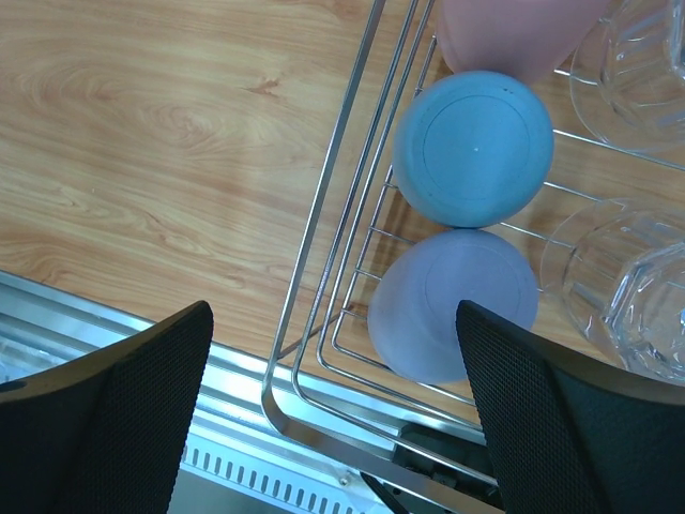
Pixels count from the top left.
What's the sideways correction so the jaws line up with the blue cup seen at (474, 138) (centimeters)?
From here, 5 centimeters right.

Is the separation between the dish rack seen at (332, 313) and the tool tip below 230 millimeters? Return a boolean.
true

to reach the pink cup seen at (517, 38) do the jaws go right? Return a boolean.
true

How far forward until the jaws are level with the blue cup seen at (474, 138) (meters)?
About 0.04 meters, forward only.

